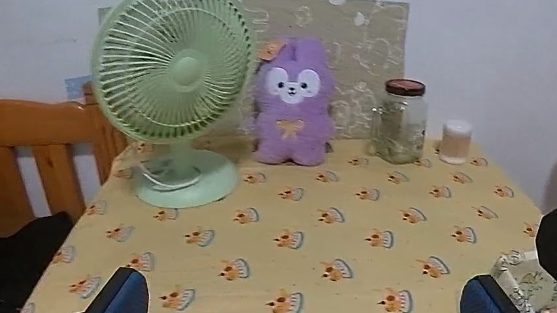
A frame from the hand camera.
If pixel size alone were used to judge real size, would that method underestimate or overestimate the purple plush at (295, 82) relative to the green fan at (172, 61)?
Underestimate.
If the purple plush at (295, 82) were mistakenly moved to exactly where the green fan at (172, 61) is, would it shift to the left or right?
Left.
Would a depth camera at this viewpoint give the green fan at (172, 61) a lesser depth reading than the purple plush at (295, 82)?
Yes.
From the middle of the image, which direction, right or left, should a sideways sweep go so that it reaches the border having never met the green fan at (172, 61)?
Right.
